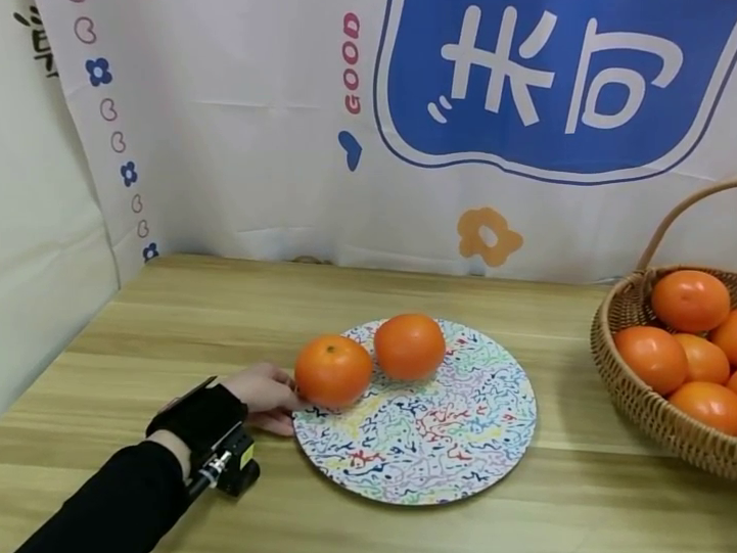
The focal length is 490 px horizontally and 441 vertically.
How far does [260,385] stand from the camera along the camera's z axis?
45.2 cm

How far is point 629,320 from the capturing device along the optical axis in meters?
0.550

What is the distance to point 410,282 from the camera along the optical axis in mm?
716

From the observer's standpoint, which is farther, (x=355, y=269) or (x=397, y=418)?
(x=355, y=269)

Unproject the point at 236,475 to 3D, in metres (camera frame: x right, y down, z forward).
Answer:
(-0.108, 0.184, 0.437)

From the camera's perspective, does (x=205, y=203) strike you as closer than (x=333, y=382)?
No

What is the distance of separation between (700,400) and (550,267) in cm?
29.2

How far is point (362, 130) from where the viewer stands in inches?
23.00

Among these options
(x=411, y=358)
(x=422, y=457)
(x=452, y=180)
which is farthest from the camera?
(x=452, y=180)

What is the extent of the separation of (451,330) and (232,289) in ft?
0.996

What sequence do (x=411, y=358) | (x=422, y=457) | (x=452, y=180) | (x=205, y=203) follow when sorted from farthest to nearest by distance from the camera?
1. (x=205, y=203)
2. (x=452, y=180)
3. (x=411, y=358)
4. (x=422, y=457)

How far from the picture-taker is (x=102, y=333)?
62.3cm

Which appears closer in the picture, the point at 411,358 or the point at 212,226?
the point at 411,358

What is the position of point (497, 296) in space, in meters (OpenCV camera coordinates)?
(0.183, 0.032, 0.688)

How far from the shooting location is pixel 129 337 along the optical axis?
0.617 m

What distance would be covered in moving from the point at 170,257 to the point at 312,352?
368mm

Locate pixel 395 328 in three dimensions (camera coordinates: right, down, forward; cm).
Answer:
(2.9, 6.1, 52.4)

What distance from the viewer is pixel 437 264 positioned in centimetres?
72.1

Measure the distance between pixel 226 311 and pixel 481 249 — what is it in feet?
1.150

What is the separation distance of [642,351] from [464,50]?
387 mm

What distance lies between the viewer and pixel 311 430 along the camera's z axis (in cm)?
49.3

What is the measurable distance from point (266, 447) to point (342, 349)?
0.121 metres

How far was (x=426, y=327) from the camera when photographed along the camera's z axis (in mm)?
526
